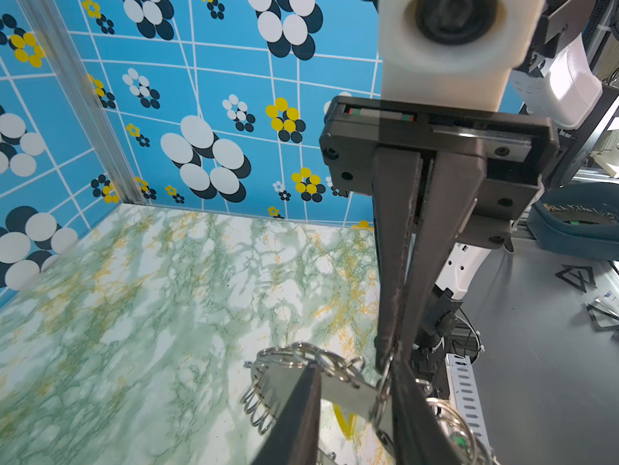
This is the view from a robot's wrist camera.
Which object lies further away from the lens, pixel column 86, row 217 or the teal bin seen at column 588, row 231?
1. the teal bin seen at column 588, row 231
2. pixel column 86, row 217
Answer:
2.
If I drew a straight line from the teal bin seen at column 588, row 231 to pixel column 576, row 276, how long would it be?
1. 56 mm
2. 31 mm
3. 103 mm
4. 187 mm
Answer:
3.
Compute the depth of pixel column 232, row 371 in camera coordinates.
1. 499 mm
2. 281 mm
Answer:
1.
